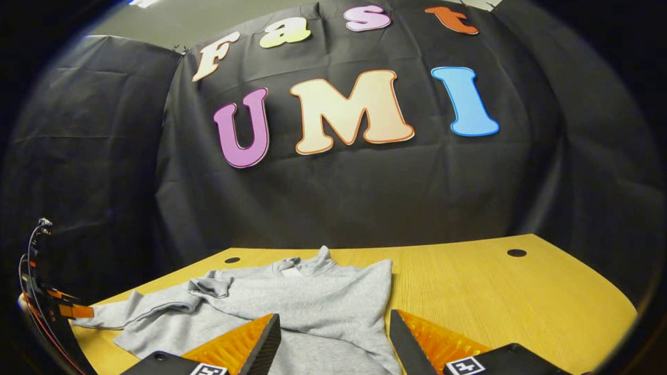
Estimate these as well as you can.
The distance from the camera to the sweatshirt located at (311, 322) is 27 cm.
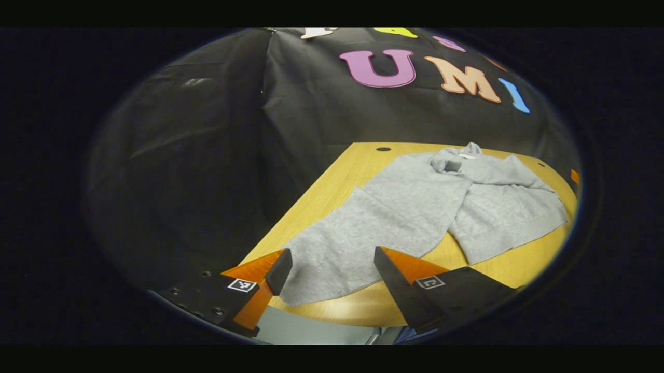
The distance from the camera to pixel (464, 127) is 51 cm.
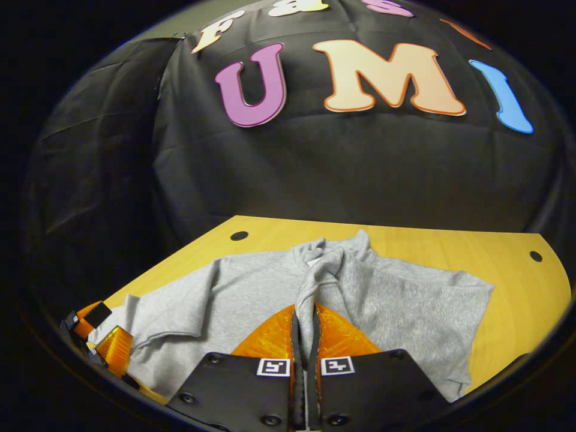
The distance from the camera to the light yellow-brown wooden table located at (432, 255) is 32 cm.
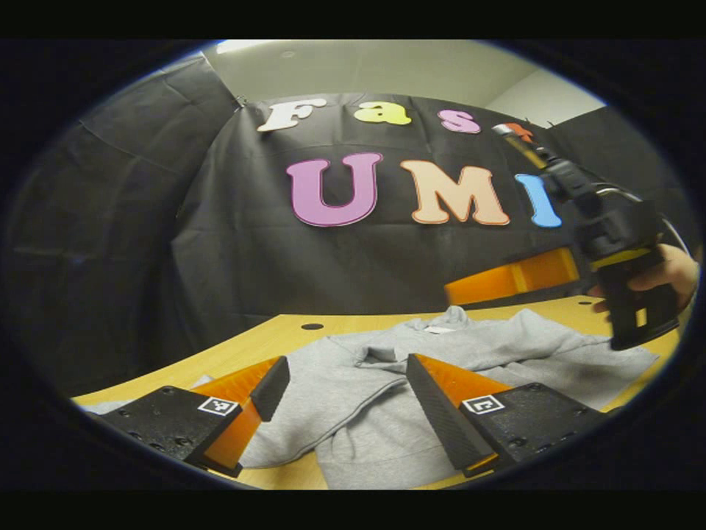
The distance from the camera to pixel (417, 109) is 72 cm.
